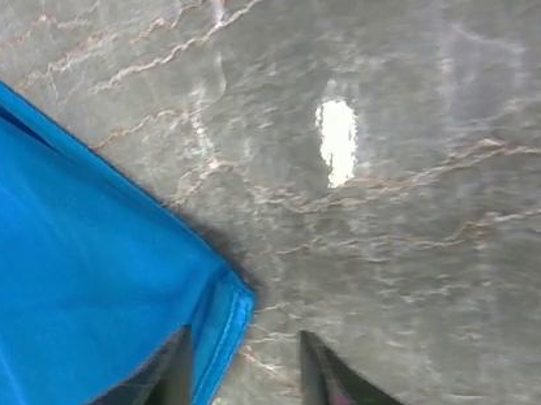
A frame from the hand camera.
The blue napkin near (17, 278) lies to the gripper's left.
In the pointing direction, the distance still to close between the jaws and the blue napkin near (17, 278) is 0.08 m.
